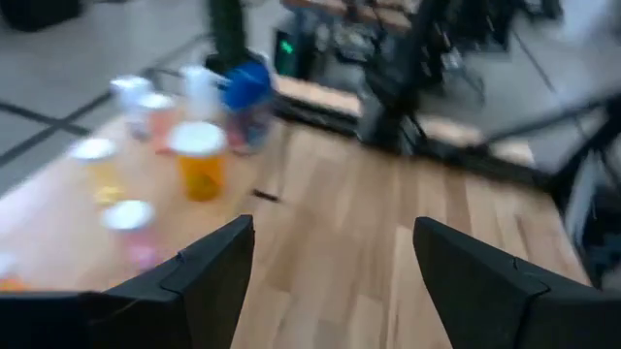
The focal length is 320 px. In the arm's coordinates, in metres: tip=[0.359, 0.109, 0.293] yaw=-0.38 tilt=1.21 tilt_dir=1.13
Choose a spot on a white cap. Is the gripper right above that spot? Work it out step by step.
White cap: pixel (197, 139)
Spot straight below the gripper: below the picture
Offset right in the picture ≈ -0.101 m
Offset up in the picture ≈ 0.165 m
Picture right, in the arm's axes = (cos(yaw), sin(yaw)) = (cos(-0.38), sin(-0.38)) = (0.929, -0.371)
Picture up, in the arm's axes = (-sin(yaw), cos(yaw)) = (0.371, 0.929)
Move = offset right · picture right + offset up · picture up = -0.101 · (0.929, -0.371) + 0.165 · (0.371, 0.929) = (-0.033, 0.191) m
Target = tip + move = (0.359, 0.109) + (-0.033, 0.191) = (0.326, 0.300) m
Distance to move = √((-0.033)² + 0.191²) = 0.194 m
Lined up (within 0.02 m)? 0.194 ≥ 0.02, so no
